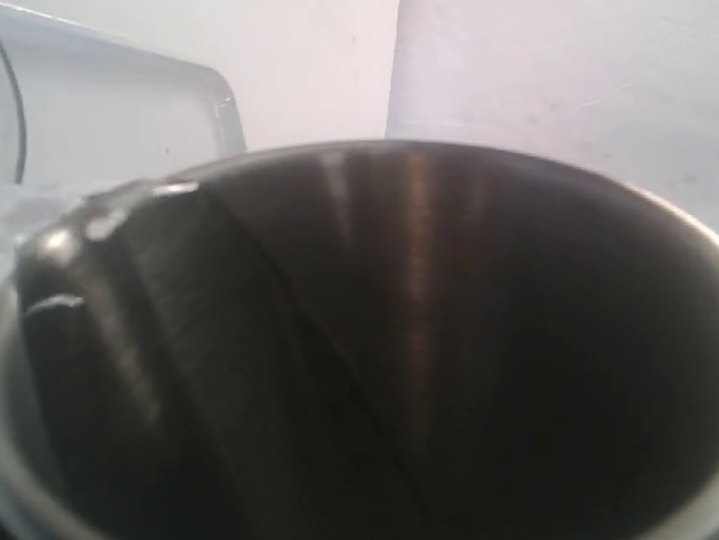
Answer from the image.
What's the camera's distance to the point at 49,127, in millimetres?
Approximately 333 millimetres.
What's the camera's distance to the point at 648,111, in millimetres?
Approximately 633 millimetres.
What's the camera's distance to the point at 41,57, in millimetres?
Approximately 335 millimetres.
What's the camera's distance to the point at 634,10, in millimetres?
Approximately 662 millimetres.
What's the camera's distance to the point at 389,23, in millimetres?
Approximately 857 millimetres.
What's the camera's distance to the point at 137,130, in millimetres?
Approximately 390 millimetres.
